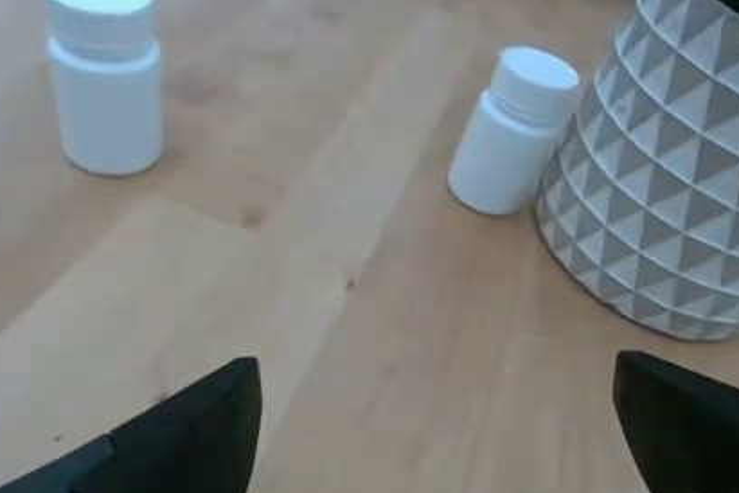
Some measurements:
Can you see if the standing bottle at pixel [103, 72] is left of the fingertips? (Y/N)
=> Y
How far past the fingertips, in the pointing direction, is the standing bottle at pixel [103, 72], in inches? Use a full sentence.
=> The fingertips would draw level with the standing bottle at pixel [103, 72] after a forward move of 4.9 inches.
